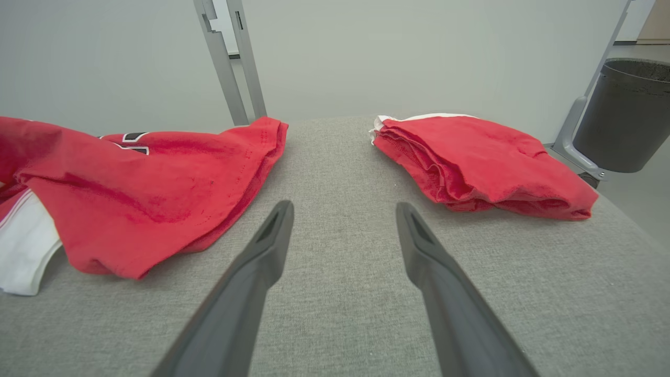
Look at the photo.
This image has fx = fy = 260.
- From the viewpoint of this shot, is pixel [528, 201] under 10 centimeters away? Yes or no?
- no
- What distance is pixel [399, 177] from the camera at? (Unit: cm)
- It's roughly 26.2 centimeters from the lens.
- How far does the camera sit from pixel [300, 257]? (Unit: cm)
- Pixel [300, 257] sits about 19.2 centimeters away.
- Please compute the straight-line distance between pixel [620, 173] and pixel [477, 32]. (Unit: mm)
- approx 727 millimeters
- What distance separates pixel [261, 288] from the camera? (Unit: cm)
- Pixel [261, 288] sits about 7.5 centimeters away.
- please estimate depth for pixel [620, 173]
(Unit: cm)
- 81.8 centimeters or so.
